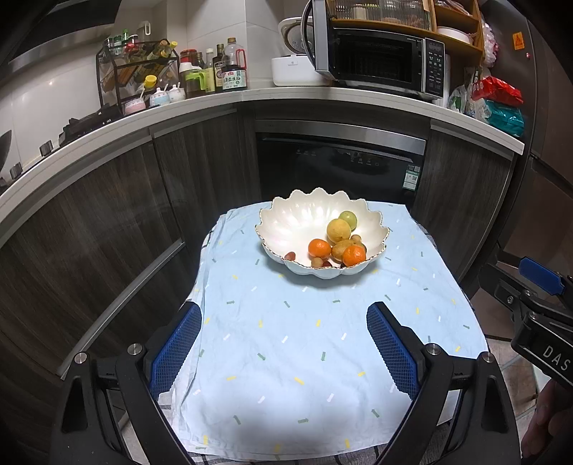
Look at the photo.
[request] How far is the fruits at pixel (340,245) from where the picture was taken?
[reply] 43 cm
[request] does the camera sit more than 14 cm from the pale blue tablecloth at pixel (304,358)
Reply YES or NO.
[reply] YES
[request] Camera-to-surface at (282,266) range?
[reply] 45 cm
[request] what depth is the white scalloped bowl at pixel (283,222) at
[reply] 53 cm
[request] How far away from the viewer does the surface at (380,383) sit?
[reply] 25 cm
[request] depth from camera for the surface at (405,148)
[reply] 54 cm
